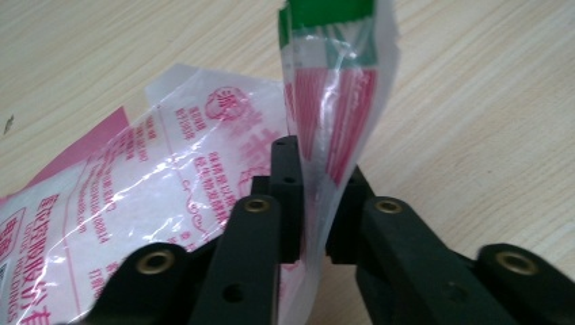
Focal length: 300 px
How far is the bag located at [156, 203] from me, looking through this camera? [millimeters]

120 mm.

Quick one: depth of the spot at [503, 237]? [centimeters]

10.8 cm.

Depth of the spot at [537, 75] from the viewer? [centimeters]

13.2 cm.

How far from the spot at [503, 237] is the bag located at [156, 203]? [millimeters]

135 mm.

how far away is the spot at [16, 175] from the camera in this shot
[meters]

0.181 m.

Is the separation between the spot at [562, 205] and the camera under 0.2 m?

Yes.

